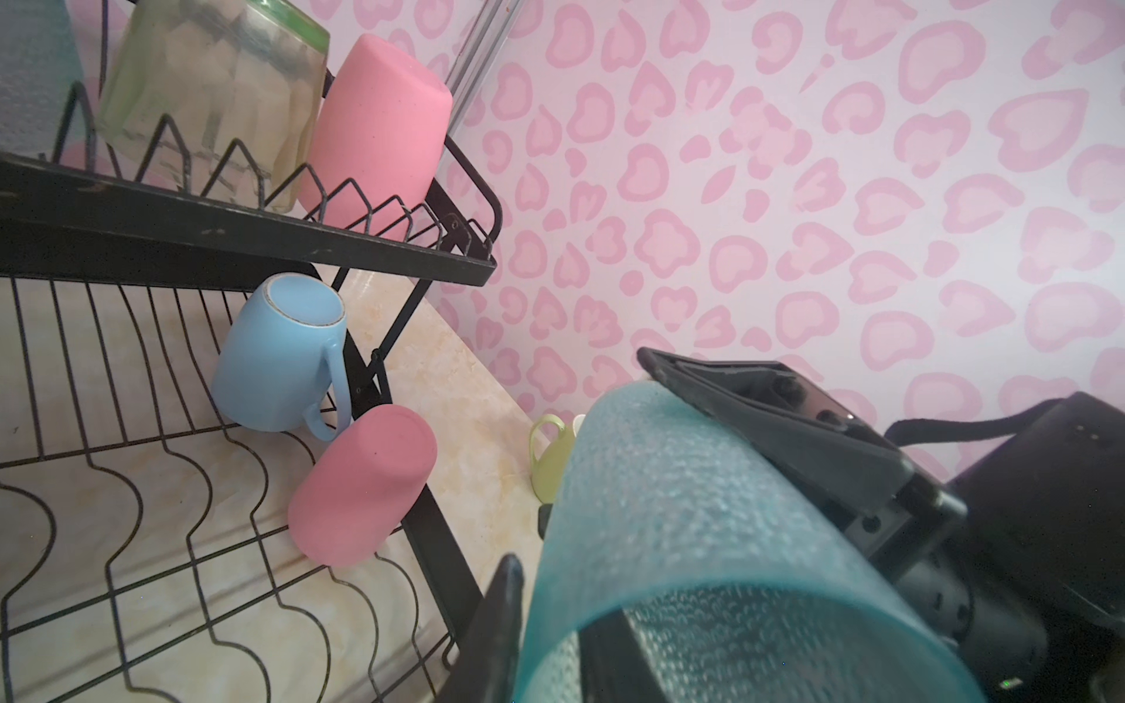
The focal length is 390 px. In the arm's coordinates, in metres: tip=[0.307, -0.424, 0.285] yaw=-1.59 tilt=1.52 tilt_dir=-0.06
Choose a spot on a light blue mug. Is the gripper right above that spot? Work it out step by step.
Light blue mug: pixel (279, 369)
Going straight down, the gripper lands at: (550, 573)
Error right in the image ~ -0.119 m
Error up in the image ~ 0.189 m
Image right, in the arm's axes = (cos(yaw), sin(yaw)) = (cos(-1.59), sin(-1.59)) = (-0.019, -1.000)
Image up, in the arm's axes = (-sin(yaw), cos(yaw)) = (1.000, -0.019)
Move = error right * image right + error up * image up = -0.119 * (-0.019, -1.000) + 0.189 * (1.000, -0.019) = (0.191, 0.115) m
New position = tip + move = (0.307, -0.424) + (0.191, 0.115) = (0.498, -0.309) m
Length of the move = sqrt(0.191**2 + 0.115**2) = 0.223 m
Lined up (within 0.02 m)? 0.223 >= 0.02, so no
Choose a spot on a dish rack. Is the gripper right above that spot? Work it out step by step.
Dish rack: pixel (162, 594)
Going straight down, the gripper lands at: (550, 573)
Error right in the image ~ -0.096 m
Error up in the image ~ 0.075 m, after correcting for the viewing angle (in raw pixels, the point is below the landing spot)
Image right, in the arm's axes = (cos(yaw), sin(yaw)) = (cos(-1.59), sin(-1.59)) = (-0.019, -1.000)
Image up, in the arm's axes = (-sin(yaw), cos(yaw)) = (1.000, -0.019)
Move = error right * image right + error up * image up = -0.096 * (-0.019, -1.000) + 0.075 * (1.000, -0.019) = (0.077, 0.095) m
New position = tip + move = (0.307, -0.424) + (0.077, 0.095) = (0.384, -0.329) m
Length of the move = sqrt(0.077**2 + 0.095**2) = 0.122 m
Lined up (within 0.02 m)? 0.122 >= 0.02, so no
